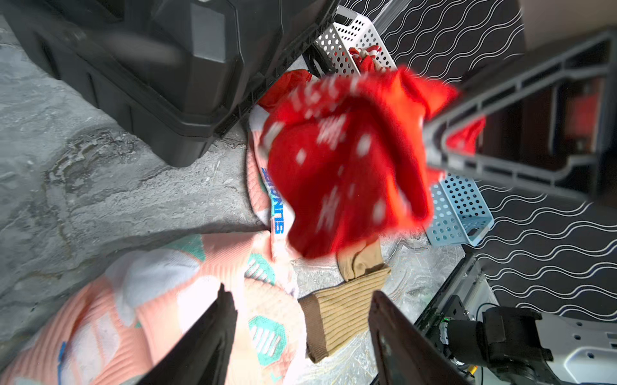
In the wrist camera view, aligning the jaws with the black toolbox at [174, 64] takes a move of 9 cm left and 9 cm up.
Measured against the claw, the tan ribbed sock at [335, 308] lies right.
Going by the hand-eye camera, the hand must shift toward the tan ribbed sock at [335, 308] down.
